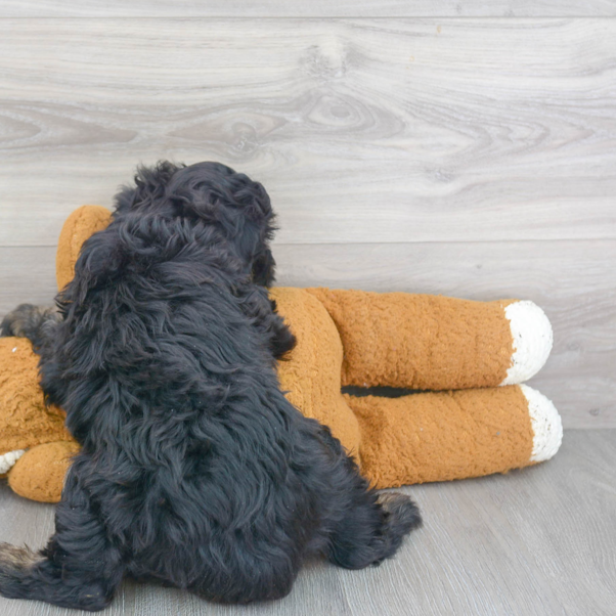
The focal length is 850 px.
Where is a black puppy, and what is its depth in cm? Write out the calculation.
Pixel: (186, 414)
Opposite edges: (159, 166), (211, 599)
Span in the image = sqrt((211 - 159)^2 + (599 - 166)^2) = 436 px
True span ≈ 27.8 cm
Depth = focal length * true span / span in the image = 850 * 27.8 / 436 = 54.2 cm
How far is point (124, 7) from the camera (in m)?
0.68
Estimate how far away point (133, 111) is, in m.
0.69
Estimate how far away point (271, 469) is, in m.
0.52
